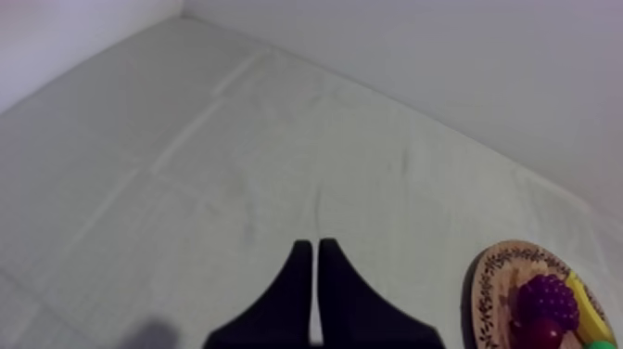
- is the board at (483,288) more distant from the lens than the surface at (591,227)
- No.
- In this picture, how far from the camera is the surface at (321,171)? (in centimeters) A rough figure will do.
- 45 cm.
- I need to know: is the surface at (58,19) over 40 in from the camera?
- No.
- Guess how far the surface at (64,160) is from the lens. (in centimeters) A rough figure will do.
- 35 cm.
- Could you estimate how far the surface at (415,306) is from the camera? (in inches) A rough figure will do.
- 13 in.
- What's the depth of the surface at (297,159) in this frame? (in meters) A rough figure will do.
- 0.46 m.
